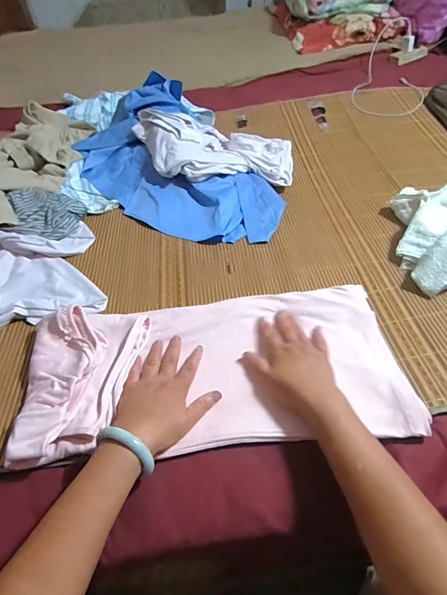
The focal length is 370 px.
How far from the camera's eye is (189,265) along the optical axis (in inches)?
27.25

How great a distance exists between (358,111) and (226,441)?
101.8cm

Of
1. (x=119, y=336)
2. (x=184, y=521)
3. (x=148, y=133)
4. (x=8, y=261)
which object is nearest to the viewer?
(x=184, y=521)

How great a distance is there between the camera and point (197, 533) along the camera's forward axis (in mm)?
415

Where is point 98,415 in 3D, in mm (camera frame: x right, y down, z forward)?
(-156, 148, 463)

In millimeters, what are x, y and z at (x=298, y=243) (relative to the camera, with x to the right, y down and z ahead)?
(147, -106, 727)

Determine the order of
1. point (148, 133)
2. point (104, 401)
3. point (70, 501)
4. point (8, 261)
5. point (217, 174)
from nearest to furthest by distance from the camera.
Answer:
point (70, 501) → point (104, 401) → point (8, 261) → point (217, 174) → point (148, 133)

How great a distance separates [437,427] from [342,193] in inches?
21.91

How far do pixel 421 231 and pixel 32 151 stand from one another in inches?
35.37

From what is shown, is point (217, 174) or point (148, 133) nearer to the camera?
point (217, 174)

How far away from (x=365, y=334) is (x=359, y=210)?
352 mm

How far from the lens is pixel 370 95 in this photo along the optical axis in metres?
1.13

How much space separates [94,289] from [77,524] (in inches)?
14.69

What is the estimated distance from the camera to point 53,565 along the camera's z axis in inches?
13.30

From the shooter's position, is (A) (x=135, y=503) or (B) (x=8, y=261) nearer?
(A) (x=135, y=503)

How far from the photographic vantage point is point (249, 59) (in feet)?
5.11

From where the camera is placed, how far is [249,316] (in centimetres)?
59.2

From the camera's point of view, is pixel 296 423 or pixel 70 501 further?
pixel 296 423

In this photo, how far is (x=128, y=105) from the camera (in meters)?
0.98

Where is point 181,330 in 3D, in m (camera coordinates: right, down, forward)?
(-0.065, 0.051, 0.578)

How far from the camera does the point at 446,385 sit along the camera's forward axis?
500 mm

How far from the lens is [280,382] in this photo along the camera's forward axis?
0.48 m

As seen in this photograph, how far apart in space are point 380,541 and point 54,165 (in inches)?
36.59
